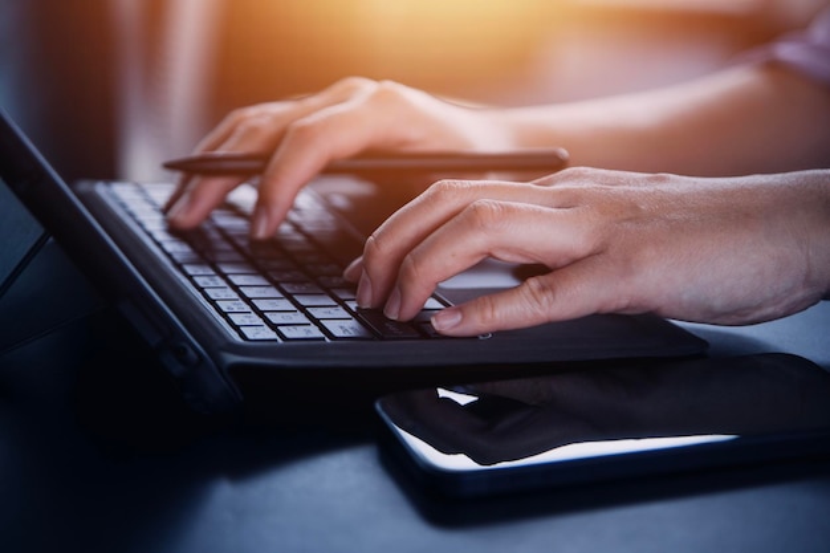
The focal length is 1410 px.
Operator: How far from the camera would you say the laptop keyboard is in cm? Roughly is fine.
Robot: The laptop keyboard sits 48 cm from the camera.
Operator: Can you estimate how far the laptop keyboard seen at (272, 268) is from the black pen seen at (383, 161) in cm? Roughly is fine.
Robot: The straight-line distance between the black pen seen at (383, 161) and the laptop keyboard seen at (272, 268) is 9 cm.
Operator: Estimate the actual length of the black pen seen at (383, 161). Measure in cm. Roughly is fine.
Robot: At its longest, the black pen seen at (383, 161) measures roughly 16 cm.
